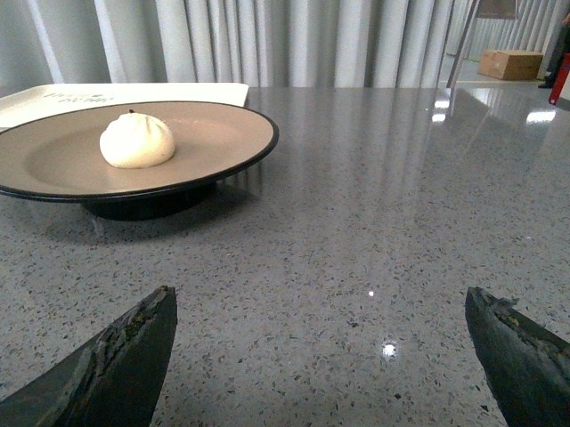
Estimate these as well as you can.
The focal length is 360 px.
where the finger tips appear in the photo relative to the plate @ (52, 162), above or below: below
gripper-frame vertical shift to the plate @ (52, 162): 0.035 meters down
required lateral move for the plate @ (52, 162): left
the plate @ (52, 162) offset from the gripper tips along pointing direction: 0.195 meters
